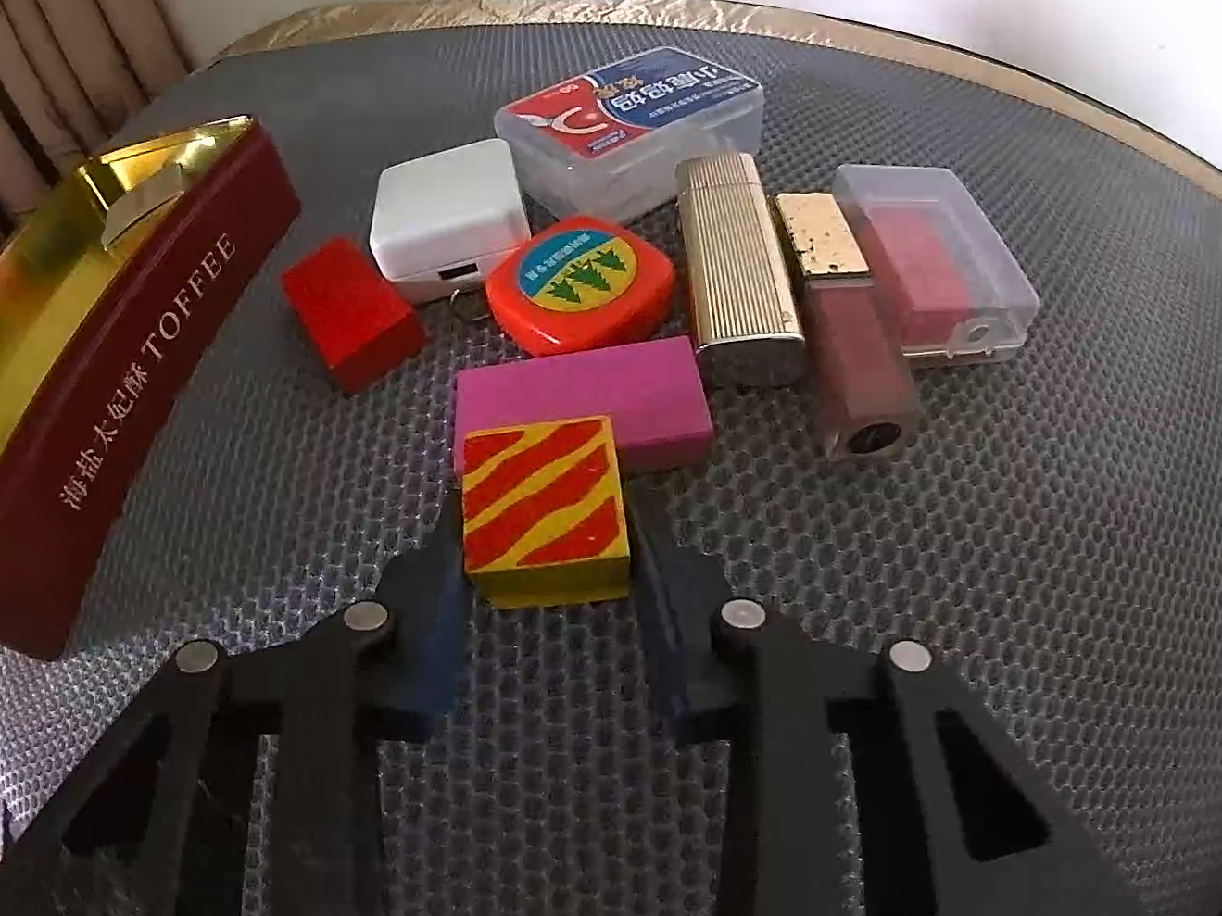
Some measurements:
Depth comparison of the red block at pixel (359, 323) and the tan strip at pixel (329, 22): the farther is the tan strip.
